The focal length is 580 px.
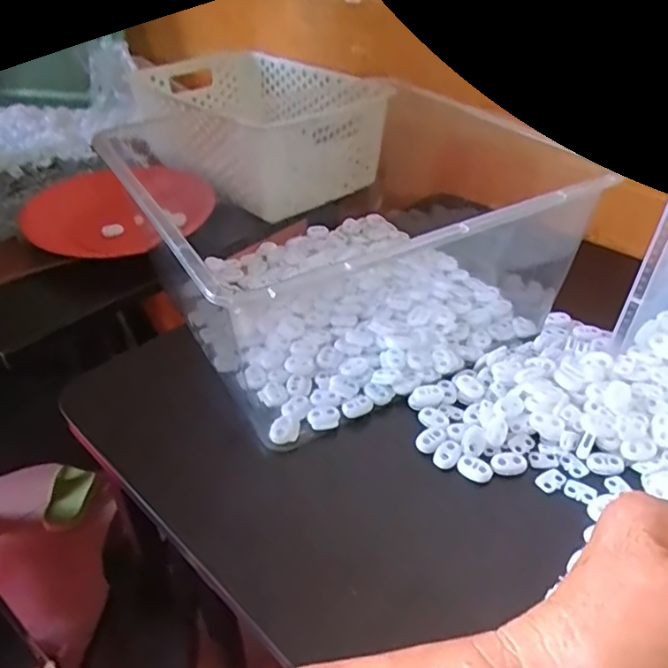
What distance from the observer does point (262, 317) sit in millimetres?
467

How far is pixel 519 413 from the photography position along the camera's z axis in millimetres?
398

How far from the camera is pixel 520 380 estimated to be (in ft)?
1.35

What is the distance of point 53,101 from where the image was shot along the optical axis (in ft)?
3.48

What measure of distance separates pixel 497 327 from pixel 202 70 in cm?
64.6

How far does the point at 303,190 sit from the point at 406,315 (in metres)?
0.29

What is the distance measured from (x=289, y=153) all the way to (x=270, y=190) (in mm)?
48

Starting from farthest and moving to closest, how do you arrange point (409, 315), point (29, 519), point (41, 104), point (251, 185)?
point (29, 519), point (41, 104), point (251, 185), point (409, 315)

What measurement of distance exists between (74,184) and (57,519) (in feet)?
2.60

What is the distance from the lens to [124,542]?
0.86 m

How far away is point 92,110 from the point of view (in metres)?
0.94

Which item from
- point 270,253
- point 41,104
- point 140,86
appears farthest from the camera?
point 41,104

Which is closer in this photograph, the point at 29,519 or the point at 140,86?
the point at 140,86

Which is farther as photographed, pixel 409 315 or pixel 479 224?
pixel 409 315

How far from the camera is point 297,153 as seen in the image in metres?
0.68

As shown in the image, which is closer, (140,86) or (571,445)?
(571,445)

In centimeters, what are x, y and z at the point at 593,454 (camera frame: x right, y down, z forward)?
(16.8, 7.8, 37.5)

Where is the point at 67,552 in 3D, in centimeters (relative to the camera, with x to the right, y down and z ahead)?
(-54.3, 44.6, 117.7)

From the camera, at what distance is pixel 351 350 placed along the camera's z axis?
456 mm

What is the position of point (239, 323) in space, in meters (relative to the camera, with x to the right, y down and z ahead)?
(-0.076, -0.008, 0.464)

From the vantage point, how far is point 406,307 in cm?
48.8

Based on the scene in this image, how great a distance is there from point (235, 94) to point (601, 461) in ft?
2.52

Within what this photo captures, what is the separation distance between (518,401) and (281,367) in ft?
0.57
